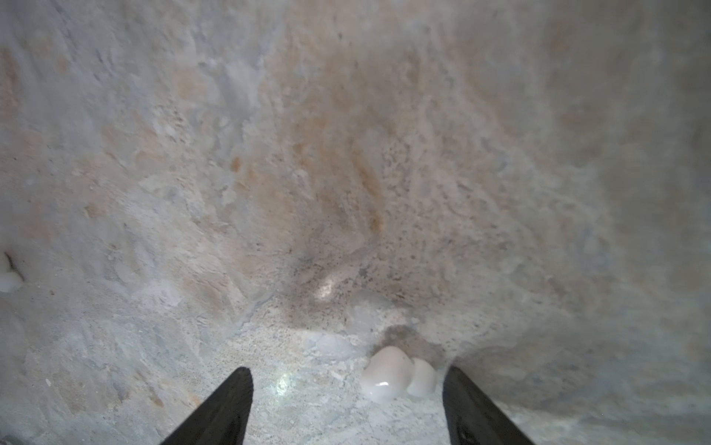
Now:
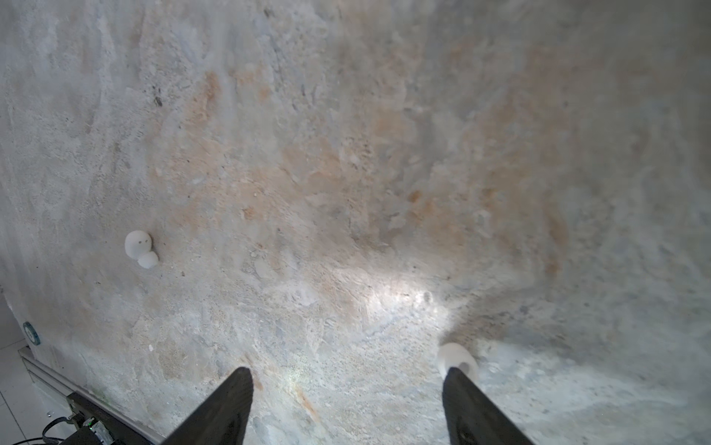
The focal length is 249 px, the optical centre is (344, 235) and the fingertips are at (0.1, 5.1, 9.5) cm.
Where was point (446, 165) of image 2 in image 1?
[254, 123]
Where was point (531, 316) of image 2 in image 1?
[371, 278]
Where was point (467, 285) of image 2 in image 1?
[308, 255]
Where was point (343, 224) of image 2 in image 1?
[182, 208]
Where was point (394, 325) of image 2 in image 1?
[258, 312]
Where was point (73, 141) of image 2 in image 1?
out of view
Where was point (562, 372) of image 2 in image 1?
[411, 333]
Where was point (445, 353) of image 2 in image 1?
[309, 333]
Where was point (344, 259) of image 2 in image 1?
[194, 247]
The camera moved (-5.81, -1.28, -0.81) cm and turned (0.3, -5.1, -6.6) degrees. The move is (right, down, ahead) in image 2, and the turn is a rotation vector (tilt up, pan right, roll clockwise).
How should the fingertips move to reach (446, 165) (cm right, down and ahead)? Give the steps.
In image 1: (254, 123)
Lens distortion: small
With the camera's turn undone = (254, 123) rotated by (-0.3, 5.1, 6.6) degrees = (291, 119)
Disparity in x = 291 - 446 = -155 px
Pixels from centre = 291 - 344 = -53 px
Depth = (focal length * move right - pixels from centre * move ahead) / disparity = (249 * (-5.81) - (-53) * (-0.81)) / (-155) = (-1446.69 - 42.93) / (-155) = -1489.62 / (-155) = 9.6 cm
Right of the camera: about 4.0 cm
Down from the camera: about -2.5 cm
Offset = (right, down, depth) - fingertips = (4.0, -2.5, 9.6) - (0.1, 5.1, 9.5) = (3.9, -7.6, 0.1) cm
Would the fingertips close on that exact spot? no
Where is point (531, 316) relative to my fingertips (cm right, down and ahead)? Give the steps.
In image 1: (371, 278)
Lens distortion: small
With the camera's turn undone = (371, 278) rotated by (-0.3, 5.1, 6.6) degrees = (388, 284)
Disparity in x = 388 - 531 = -143 px
Pixels from centre = 388 - 344 = 44 px
Depth = (focal length * move right - pixels from centre * move ahead) / disparity = (249 * (-5.81) - 44 * (-0.81)) / (-143) = (-1446.69 - (-35.64)) / (-143) = -1411.05 / (-143) = 9.9 cm
Right of the camera: about 7.5 cm
Down from the camera: about 3.0 cm
Offset = (right, down, depth) - fingertips = (7.5, 3.0, 9.9) - (0.1, 5.1, 9.5) = (7.4, -2.1, 0.4) cm
Would the fingertips close on that exact spot? no
